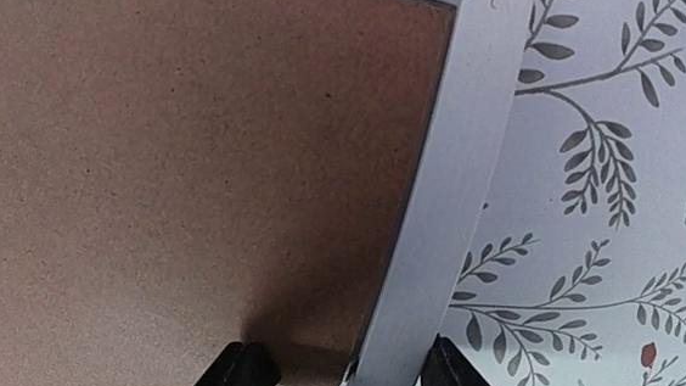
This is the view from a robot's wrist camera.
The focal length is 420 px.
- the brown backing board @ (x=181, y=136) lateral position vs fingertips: 3.6 centimeters to the left
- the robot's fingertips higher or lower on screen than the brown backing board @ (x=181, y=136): lower
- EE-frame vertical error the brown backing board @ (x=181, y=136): 5.0 centimeters up
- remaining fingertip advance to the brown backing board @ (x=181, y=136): 2.3 centimeters
